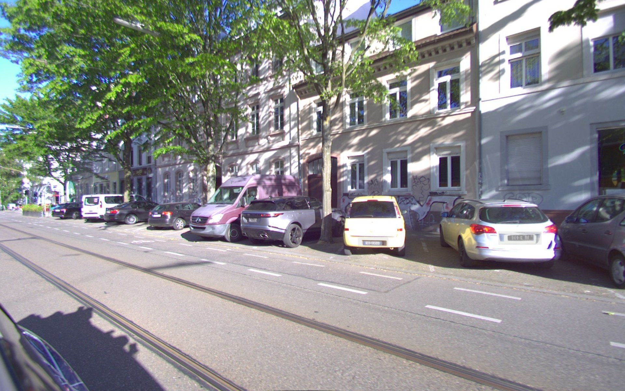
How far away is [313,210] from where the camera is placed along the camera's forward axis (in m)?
11.6

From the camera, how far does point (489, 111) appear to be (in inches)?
473

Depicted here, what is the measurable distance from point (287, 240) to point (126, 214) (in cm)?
1515

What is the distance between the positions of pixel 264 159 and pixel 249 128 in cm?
271

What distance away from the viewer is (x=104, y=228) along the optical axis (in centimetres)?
1962

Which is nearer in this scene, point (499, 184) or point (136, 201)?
point (499, 184)

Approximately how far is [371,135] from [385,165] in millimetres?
1598

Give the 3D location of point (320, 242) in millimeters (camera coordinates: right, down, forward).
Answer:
(429, 1567, 10809)

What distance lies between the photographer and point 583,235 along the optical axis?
262 inches

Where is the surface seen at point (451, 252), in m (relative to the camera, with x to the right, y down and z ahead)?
(3.92, 1.53, 8.85)

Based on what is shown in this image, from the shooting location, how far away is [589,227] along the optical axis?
22.0 ft

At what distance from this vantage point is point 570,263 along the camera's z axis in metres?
7.13

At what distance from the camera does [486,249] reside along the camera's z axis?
21.3 ft

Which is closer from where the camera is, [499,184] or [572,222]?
[572,222]

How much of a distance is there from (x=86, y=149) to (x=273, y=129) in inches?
1109

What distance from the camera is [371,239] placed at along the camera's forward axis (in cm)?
866

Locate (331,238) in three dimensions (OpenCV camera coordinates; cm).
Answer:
(82, 148, 1111)

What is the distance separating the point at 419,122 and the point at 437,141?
1.16 m

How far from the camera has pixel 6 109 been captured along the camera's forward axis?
29478 millimetres

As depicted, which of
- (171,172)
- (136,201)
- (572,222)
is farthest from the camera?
(171,172)

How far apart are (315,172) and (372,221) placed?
10.4 m

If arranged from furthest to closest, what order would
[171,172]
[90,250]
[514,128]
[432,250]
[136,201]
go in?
[171,172]
[136,201]
[514,128]
[90,250]
[432,250]

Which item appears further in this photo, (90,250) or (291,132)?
(291,132)
